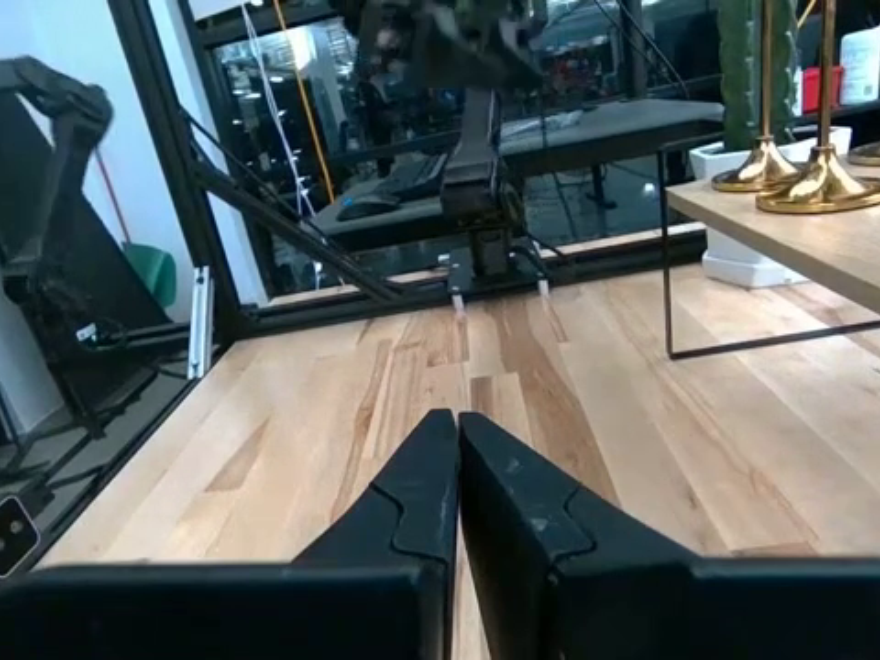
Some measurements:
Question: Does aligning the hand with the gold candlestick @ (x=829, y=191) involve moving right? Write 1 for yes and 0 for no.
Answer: 1

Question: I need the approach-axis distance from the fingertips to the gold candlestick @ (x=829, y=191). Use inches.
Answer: 9.9

